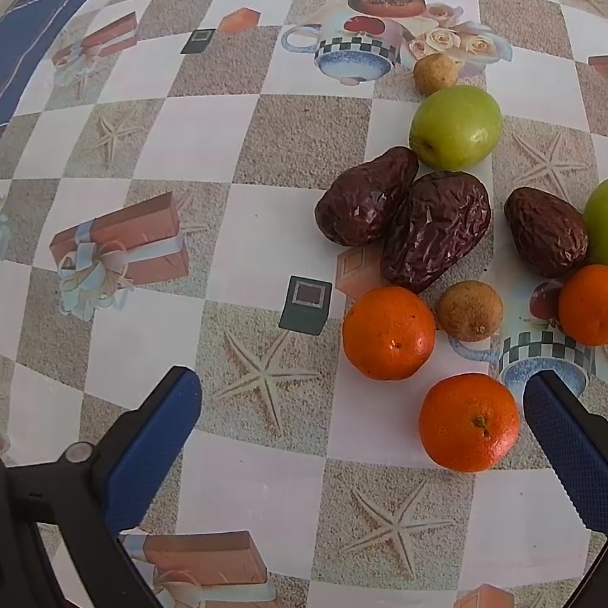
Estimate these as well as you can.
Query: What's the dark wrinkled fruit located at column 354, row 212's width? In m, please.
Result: Looks like 0.027 m.
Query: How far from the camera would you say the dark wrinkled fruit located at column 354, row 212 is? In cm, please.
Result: The depth is 14.7 cm.
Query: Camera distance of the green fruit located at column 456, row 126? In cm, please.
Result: I'd say 15.5 cm.
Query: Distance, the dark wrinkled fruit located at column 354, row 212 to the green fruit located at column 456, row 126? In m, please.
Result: Straight line: 0.058 m.
